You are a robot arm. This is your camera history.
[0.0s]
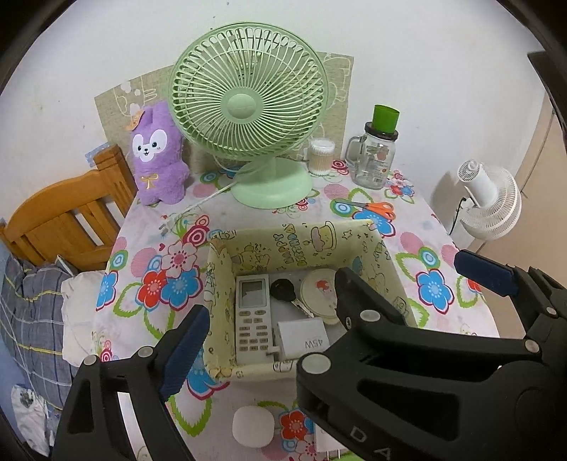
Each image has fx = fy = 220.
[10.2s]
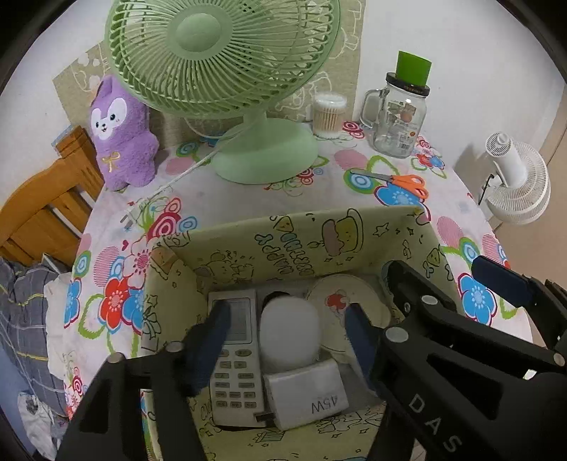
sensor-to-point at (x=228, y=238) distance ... 14 centimeters.
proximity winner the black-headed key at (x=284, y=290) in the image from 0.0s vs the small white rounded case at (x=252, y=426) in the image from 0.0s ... The small white rounded case.
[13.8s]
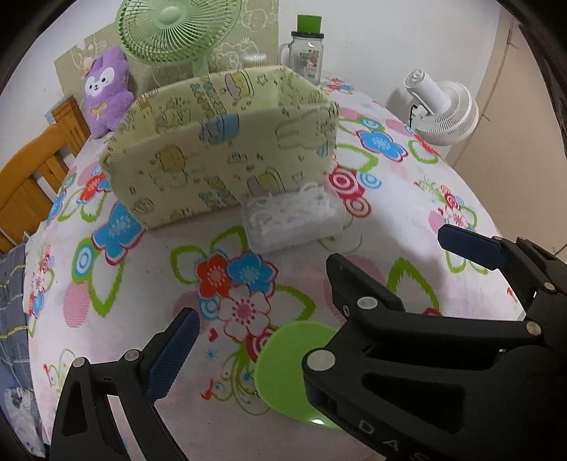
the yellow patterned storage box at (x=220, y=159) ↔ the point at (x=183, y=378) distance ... 17 centimeters.
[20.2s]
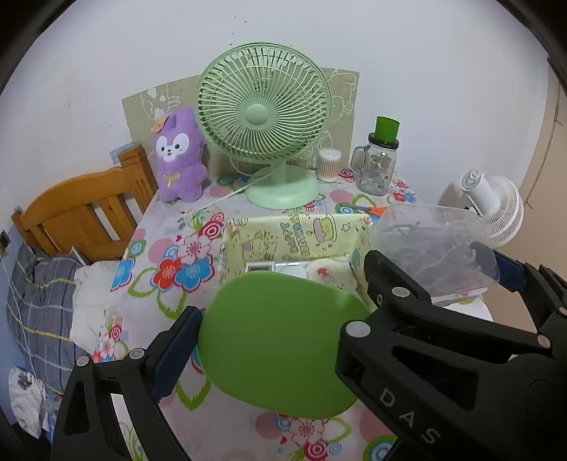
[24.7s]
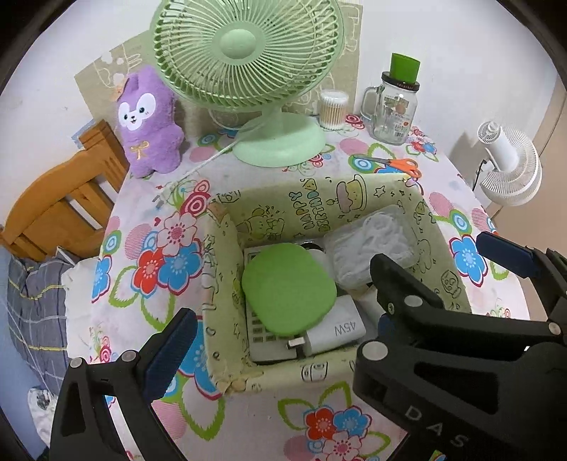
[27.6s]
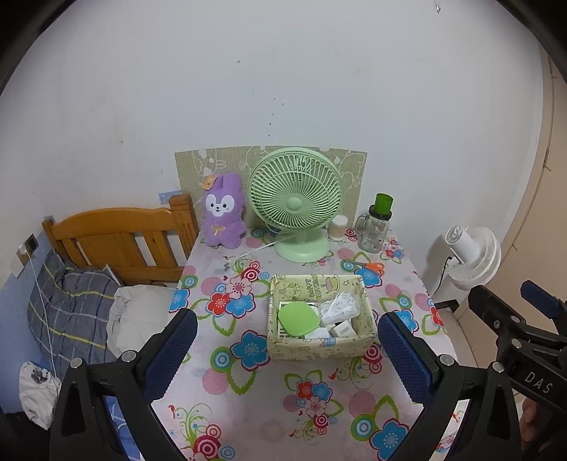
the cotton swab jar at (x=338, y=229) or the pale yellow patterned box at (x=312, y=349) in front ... The pale yellow patterned box.
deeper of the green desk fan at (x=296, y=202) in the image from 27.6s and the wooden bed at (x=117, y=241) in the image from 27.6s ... The wooden bed.
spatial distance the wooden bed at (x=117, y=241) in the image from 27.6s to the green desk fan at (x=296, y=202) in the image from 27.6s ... 77 centimeters.
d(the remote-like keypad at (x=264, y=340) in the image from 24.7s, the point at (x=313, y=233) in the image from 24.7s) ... 12 centimeters.
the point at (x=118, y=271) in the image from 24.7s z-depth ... 26 centimeters.
